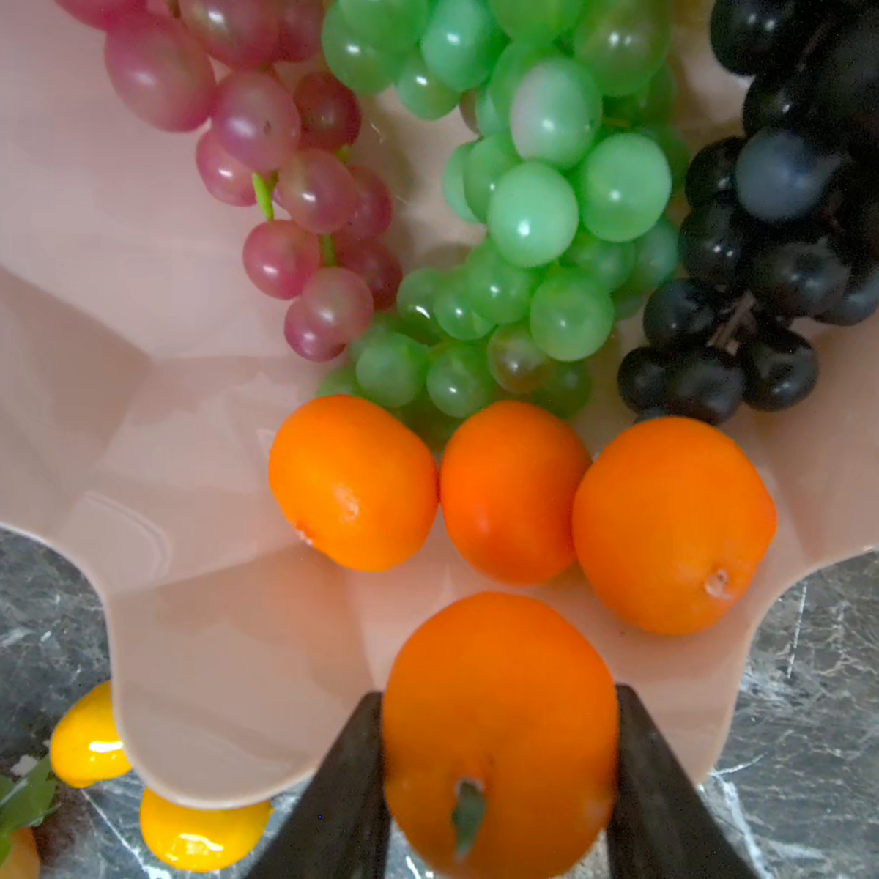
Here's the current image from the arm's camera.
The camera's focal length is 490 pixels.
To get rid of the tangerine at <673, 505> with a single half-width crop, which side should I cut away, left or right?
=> Right.
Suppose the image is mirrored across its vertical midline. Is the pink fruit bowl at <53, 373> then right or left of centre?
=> Right.
